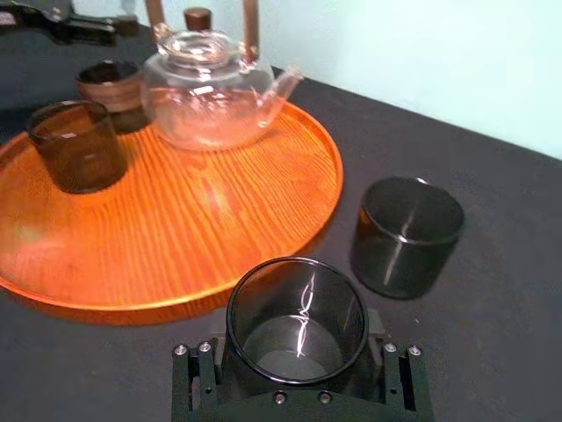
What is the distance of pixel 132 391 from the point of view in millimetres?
195

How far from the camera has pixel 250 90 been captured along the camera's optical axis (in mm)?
336

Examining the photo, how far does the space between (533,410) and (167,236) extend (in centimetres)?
26.6

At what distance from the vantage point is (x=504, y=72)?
1.257ft

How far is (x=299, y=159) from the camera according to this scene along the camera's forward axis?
359 mm

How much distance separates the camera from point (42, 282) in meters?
0.241

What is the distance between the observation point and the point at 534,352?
0.218m

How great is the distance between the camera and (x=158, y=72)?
340 mm

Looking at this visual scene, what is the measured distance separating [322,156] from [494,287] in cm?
19.6

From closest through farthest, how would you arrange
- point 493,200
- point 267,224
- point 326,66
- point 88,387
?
point 88,387 < point 267,224 < point 493,200 < point 326,66

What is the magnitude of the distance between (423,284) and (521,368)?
7.3 centimetres

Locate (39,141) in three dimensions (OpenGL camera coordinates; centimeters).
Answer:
(-19.6, 6.1, -27.6)

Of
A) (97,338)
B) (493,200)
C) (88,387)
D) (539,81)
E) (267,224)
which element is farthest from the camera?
(539,81)

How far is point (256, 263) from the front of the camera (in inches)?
10.26

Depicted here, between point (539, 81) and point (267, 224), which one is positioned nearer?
point (267, 224)

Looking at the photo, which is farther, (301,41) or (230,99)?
(301,41)

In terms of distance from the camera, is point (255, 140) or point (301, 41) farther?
point (301, 41)

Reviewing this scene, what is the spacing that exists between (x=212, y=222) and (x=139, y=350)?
114 mm

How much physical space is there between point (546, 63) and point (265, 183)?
319 millimetres

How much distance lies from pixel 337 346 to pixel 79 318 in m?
0.164

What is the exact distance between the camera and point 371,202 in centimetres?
25.5

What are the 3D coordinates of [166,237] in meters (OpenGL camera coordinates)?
(-0.094, -0.017, -0.278)

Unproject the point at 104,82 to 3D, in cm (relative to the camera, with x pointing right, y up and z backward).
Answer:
(-20.5, 15.5, -39.6)
